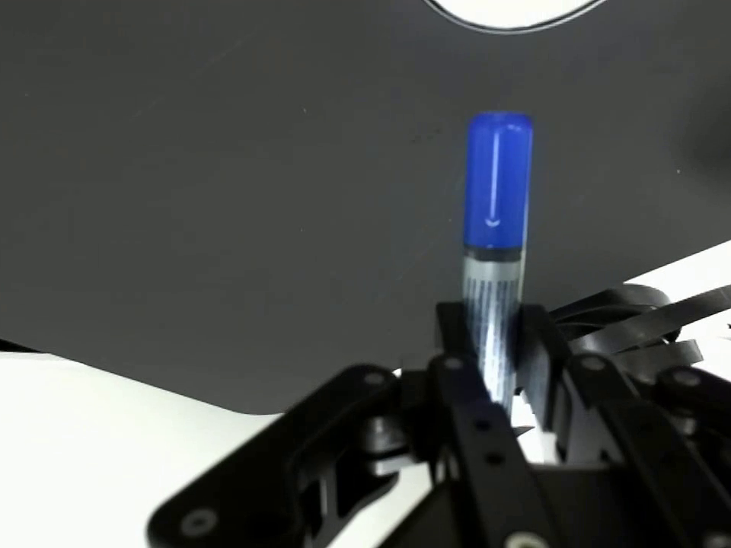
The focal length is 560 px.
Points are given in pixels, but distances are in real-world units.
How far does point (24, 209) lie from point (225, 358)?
0.249 m

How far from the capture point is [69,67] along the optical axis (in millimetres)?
300

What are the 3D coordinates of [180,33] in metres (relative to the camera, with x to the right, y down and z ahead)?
(-0.093, -0.122, 0.288)

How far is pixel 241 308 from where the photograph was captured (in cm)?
50.5

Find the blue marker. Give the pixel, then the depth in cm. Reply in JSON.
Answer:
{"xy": [495, 277], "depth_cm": 15.2}

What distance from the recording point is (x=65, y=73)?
0.303m

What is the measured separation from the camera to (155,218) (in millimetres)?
400

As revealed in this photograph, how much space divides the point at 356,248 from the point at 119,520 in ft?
1.356

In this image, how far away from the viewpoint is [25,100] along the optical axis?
31.5 cm

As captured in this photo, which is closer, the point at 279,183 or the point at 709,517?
the point at 709,517

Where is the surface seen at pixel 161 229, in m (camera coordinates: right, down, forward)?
(-0.146, -0.032, 0.409)

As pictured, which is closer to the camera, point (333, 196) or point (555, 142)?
point (555, 142)

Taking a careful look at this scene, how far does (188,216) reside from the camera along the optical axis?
40.1cm

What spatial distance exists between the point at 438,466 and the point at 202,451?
62.8 centimetres

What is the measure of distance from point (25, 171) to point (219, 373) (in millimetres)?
309

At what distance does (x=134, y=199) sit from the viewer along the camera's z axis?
0.383 m

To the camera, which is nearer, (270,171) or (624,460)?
(624,460)

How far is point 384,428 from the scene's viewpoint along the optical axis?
11.7 centimetres
